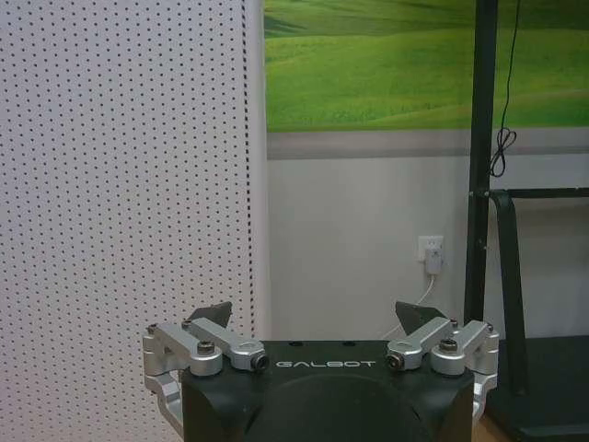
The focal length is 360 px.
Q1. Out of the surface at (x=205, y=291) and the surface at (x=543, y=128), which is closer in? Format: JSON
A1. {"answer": "surface at (x=205, y=291)"}

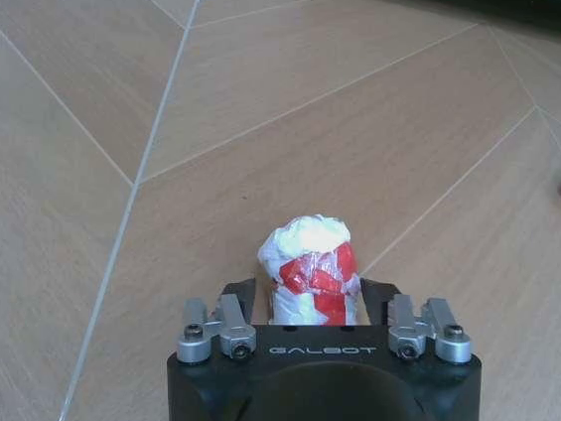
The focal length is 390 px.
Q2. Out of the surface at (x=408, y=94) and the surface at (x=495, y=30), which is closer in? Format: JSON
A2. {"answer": "surface at (x=408, y=94)"}

